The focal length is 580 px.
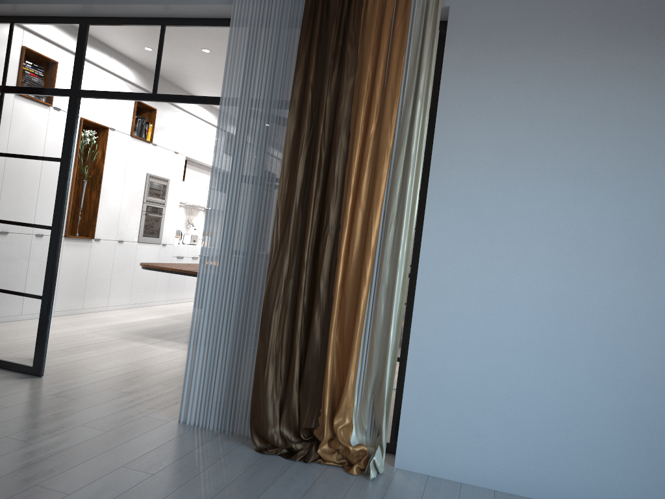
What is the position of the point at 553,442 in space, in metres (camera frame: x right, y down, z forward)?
(1.19, 1.12, 3.10)

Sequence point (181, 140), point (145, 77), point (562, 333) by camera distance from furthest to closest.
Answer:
1. point (181, 140)
2. point (145, 77)
3. point (562, 333)

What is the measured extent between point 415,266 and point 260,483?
152 cm

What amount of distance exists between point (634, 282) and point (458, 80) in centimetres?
147

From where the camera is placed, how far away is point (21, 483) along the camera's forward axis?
255 centimetres

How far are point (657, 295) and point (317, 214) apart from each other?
1.89 m

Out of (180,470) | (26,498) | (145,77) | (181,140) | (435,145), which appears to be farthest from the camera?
(181,140)

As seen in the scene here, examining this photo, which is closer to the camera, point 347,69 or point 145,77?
point 347,69

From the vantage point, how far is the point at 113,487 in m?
2.63

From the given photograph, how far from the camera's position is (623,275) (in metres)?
3.05

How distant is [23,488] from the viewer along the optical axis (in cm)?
251

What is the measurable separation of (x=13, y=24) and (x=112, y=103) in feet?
9.48

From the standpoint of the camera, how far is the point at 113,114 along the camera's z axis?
7442 millimetres

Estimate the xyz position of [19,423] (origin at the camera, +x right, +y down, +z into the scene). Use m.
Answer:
(-1.78, 1.07, 3.28)

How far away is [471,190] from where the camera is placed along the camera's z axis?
3.29m

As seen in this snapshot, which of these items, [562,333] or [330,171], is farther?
[330,171]

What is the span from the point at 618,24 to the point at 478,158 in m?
1.02

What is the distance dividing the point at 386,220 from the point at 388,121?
571mm

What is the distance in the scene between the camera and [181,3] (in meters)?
3.86

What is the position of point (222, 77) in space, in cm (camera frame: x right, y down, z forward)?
(-76, -109, 400)

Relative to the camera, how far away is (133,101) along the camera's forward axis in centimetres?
779

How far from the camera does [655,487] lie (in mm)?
2955

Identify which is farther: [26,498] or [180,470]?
[180,470]
